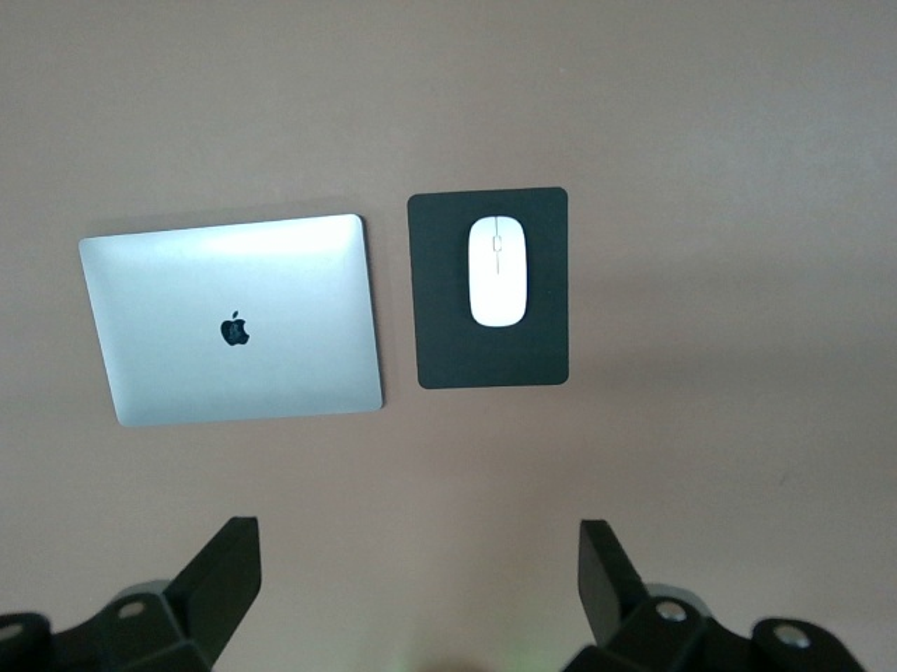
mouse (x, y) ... x=495, y=273
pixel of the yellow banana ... Not in the image
